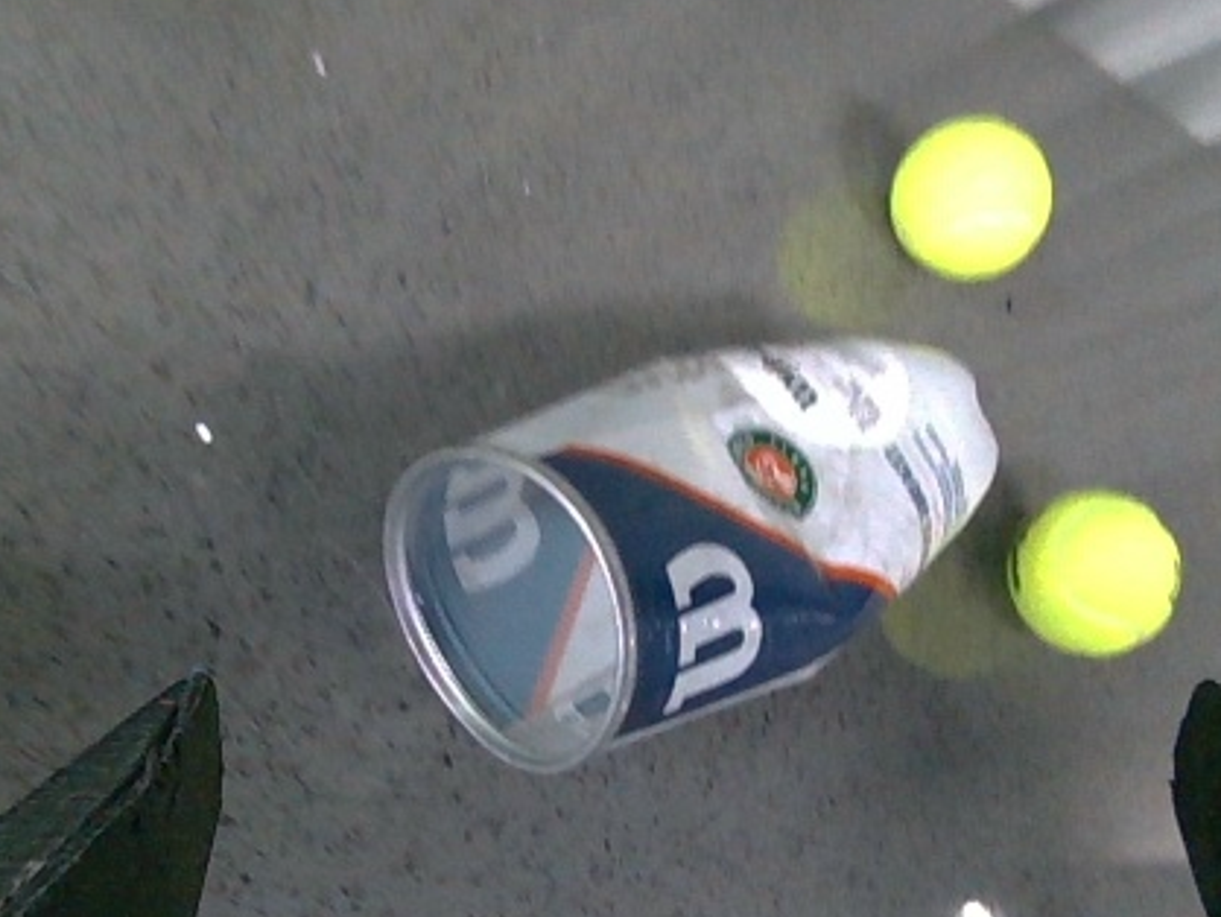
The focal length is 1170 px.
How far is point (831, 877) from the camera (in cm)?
36.7
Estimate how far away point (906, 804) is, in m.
0.405
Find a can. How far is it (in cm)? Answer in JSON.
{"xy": [655, 553], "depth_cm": 24.8}
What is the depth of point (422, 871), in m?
0.270
